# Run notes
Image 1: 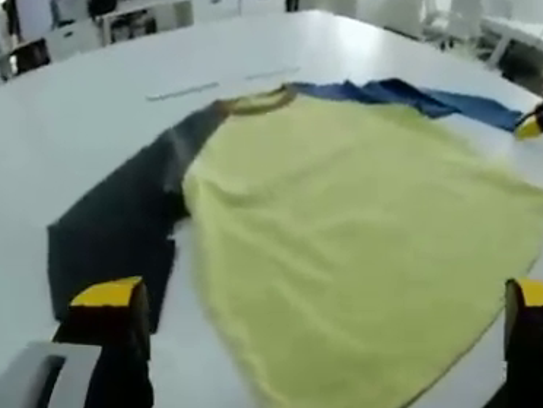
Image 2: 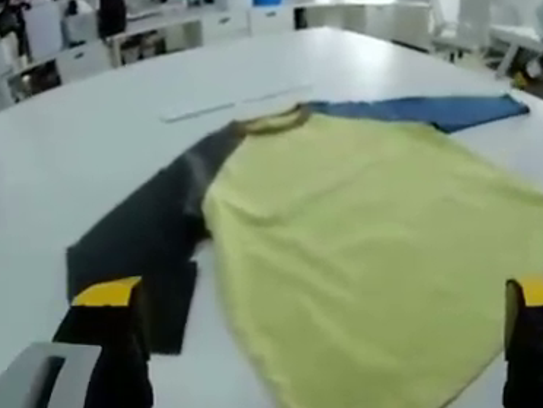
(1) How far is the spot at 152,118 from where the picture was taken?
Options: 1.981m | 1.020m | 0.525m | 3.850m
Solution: 0.525m
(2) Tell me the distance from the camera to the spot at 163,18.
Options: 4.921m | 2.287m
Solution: 2.287m
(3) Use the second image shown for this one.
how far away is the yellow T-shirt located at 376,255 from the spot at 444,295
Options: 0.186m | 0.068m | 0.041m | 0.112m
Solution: 0.068m
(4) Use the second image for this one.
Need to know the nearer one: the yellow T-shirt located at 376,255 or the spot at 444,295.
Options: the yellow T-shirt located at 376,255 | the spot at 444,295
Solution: the spot at 444,295
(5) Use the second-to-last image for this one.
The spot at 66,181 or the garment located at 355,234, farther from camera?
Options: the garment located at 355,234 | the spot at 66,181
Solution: the spot at 66,181
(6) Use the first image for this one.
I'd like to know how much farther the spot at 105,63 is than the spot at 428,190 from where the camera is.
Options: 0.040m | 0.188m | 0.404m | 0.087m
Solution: 0.404m
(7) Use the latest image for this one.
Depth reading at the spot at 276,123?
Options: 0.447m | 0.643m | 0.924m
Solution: 0.447m
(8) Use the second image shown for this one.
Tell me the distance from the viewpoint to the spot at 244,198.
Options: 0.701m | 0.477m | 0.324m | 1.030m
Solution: 0.324m
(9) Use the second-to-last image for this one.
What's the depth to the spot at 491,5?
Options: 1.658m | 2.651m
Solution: 1.658m
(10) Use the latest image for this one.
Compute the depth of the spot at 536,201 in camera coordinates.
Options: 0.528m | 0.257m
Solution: 0.257m
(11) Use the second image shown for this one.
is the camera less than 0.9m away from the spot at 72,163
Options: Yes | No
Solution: Yes
